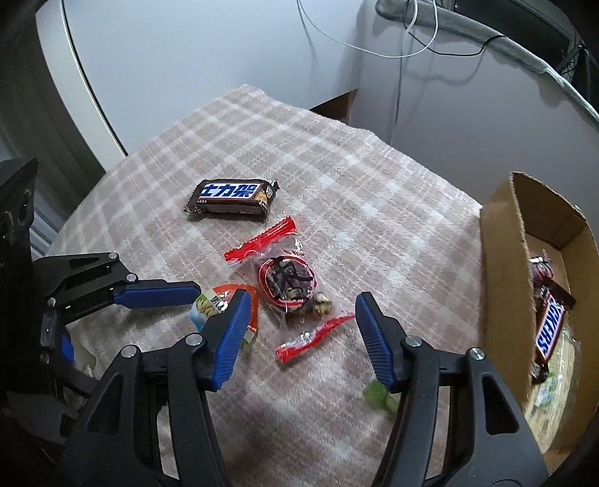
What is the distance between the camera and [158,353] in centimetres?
6.5

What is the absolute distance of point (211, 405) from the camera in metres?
0.11

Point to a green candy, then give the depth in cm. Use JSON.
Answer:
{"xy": [380, 399], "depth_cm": 11.1}

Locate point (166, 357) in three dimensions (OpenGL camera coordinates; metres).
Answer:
(-0.048, -0.043, -0.064)

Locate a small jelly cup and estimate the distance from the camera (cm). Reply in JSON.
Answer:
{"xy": [209, 305], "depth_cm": 12.7}

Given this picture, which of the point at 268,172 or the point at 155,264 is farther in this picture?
the point at 268,172

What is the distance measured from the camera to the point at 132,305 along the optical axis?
11.3 centimetres

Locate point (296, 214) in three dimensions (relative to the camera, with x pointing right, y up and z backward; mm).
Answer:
(-3, 18, -184)

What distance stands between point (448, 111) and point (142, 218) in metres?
0.65

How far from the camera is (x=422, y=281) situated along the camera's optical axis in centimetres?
15.0

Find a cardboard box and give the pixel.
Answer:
[501, 270]

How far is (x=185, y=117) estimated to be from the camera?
0.926ft

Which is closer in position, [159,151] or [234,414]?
[234,414]

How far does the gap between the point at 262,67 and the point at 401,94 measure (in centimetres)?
38.4

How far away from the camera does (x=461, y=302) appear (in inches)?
5.44

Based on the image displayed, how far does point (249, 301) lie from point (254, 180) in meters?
0.10

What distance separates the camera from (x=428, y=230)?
6.75 inches

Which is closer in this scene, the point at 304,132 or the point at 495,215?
the point at 495,215

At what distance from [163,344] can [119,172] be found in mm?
242

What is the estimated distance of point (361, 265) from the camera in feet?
0.52
